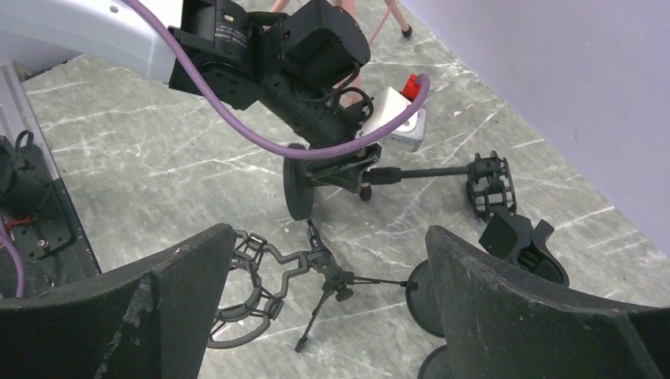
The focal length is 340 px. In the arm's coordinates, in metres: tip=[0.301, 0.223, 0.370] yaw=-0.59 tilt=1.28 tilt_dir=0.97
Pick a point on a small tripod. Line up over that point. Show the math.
Small tripod: pixel (340, 278)
Spot straight below the gripper: (336, 298)
Gap right in the image ~ 0.006 m
Gap up in the image ~ 0.022 m
Image right, in the arm's axes = (cos(yaw), sin(yaw)) = (cos(-0.59), sin(-0.59)) = (0.831, -0.556)
Image up, in the arm's axes = (-sin(yaw), cos(yaw)) = (0.556, 0.831)
Move = gap right * image right + gap up * image up = 0.006 * (0.831, -0.556) + 0.022 * (0.556, 0.831) = (0.017, 0.015) m
Target = tip + move = (0.301, 0.223) + (0.017, 0.015) = (0.318, 0.238) m
Distance to move = sqrt(0.017**2 + 0.015**2) = 0.023 m
Lined up before moving (within 0.02 m)? 0.023 >= 0.02, so no
